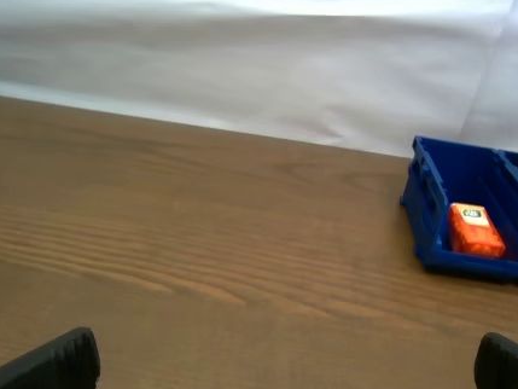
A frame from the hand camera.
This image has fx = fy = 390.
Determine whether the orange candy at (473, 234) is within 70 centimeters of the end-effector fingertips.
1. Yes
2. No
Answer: 1.
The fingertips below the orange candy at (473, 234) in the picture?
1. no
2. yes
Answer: 2.
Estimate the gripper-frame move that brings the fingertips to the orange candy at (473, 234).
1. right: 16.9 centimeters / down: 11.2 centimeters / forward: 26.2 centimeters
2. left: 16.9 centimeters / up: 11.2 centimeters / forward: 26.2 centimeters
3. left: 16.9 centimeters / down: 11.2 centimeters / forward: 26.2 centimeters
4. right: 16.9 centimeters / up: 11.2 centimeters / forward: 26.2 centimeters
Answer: 1.
